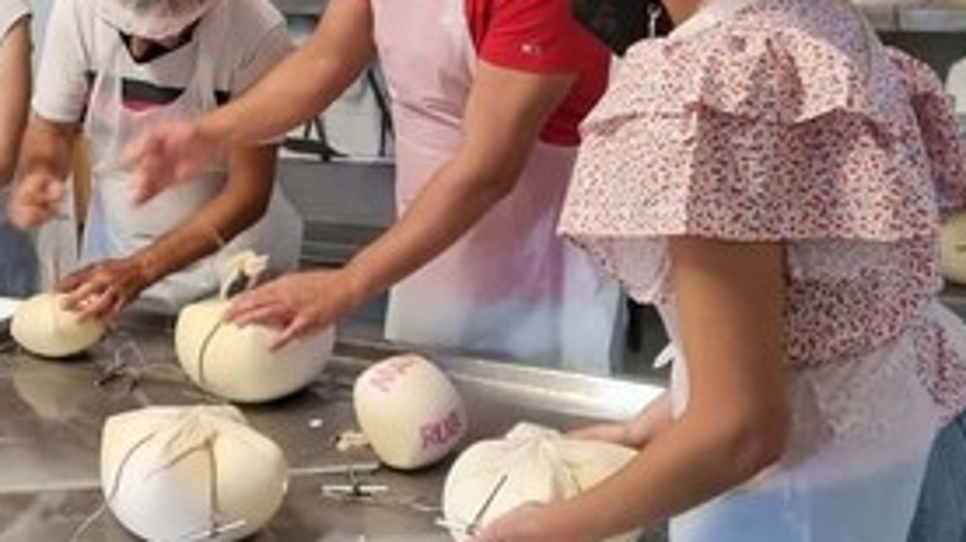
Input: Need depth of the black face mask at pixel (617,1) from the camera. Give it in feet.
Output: 7.2 feet
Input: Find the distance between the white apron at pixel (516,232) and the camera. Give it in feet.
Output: 10.0 feet
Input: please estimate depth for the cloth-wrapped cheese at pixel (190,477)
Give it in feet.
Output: 7.9 feet
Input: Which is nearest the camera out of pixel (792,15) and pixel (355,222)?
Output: pixel (792,15)
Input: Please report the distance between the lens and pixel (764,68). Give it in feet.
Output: 6.6 feet
